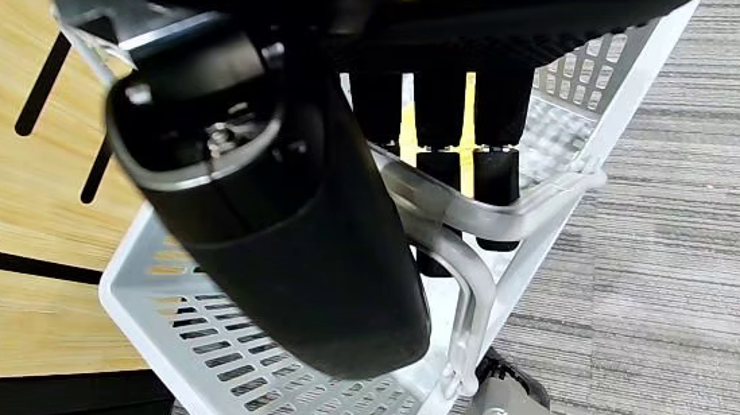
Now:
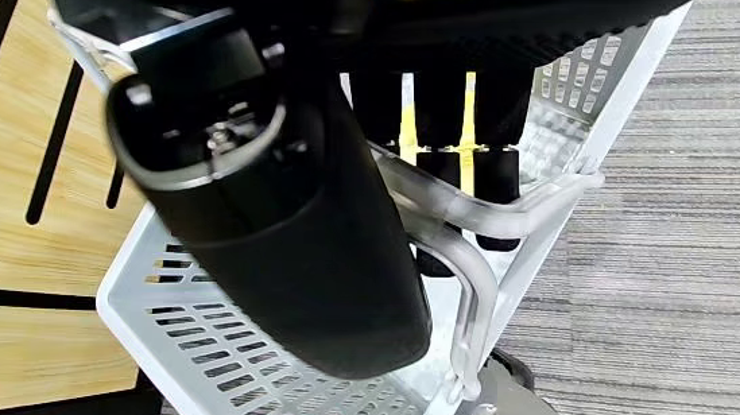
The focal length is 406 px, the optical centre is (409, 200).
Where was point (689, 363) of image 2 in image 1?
[710, 401]
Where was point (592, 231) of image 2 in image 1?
[621, 258]
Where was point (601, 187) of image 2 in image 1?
[634, 215]
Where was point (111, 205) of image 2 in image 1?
hidden
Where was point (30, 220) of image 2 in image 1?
[83, 197]
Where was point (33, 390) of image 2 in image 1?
[68, 359]
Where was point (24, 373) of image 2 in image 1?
[63, 343]
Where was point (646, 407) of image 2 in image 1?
out of view
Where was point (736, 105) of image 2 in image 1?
out of view
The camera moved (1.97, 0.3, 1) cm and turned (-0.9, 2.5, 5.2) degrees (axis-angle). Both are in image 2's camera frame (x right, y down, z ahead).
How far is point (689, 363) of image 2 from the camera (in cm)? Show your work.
In image 1: (710, 401)
Lens distortion: small
With the camera's turn undone = (710, 401) rotated by (0.9, -2.5, -5.2) degrees = (697, 361)
Disparity in x = 697 - 689 = 8 px, too small to triangulate
Depth ≈ 53.9 cm
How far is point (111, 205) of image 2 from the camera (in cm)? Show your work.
In image 1: hidden, so can't triangulate
Depth ≈ 55.4 cm
